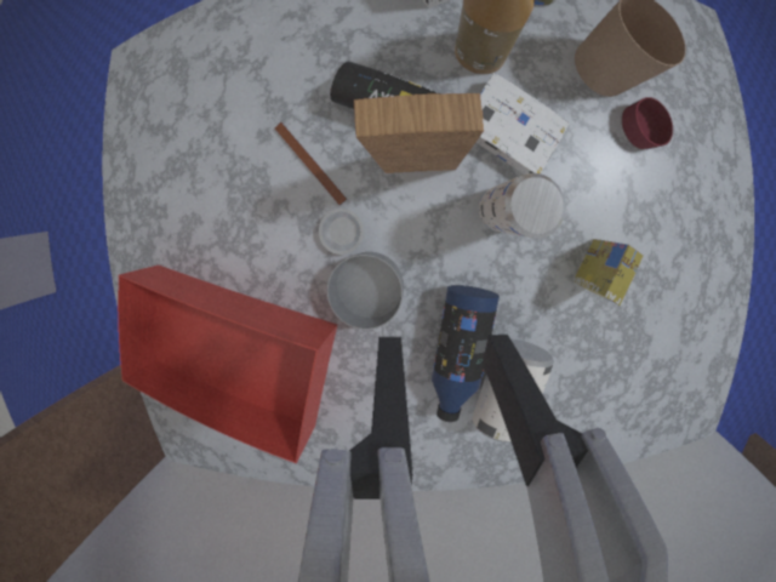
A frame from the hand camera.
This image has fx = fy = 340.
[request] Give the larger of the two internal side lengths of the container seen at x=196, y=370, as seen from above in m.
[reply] About 0.295m
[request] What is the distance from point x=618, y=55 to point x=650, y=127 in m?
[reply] About 0.144m
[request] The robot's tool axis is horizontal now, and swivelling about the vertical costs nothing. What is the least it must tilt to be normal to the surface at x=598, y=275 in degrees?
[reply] About 0°
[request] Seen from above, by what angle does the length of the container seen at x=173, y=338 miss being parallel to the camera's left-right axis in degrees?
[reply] About 15°
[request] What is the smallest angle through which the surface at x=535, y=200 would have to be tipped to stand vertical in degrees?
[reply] About 90°
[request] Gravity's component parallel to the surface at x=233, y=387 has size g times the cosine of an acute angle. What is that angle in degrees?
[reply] About 89°
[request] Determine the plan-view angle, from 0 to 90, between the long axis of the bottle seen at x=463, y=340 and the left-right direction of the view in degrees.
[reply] About 83°
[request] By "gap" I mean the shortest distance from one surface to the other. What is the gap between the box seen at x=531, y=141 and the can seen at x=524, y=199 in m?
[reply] About 0.025m
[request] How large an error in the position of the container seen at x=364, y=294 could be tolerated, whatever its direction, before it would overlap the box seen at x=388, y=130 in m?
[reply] About 0.093m
